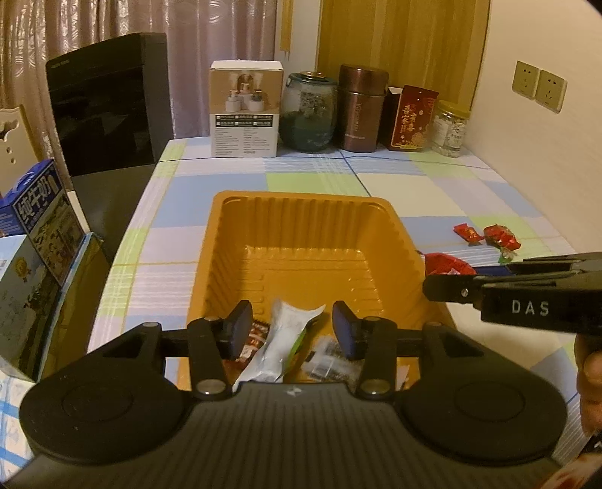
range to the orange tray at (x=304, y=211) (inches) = 13.1
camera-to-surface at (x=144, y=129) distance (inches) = 24.9
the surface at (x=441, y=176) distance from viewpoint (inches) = 22.1
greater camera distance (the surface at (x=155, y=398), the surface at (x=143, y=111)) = surface at (x=143, y=111)
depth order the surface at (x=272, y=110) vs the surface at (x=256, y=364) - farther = surface at (x=272, y=110)
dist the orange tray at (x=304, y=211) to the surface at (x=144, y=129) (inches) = 22.4
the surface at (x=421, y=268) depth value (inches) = 10.0
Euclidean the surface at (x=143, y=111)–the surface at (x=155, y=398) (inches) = 29.5
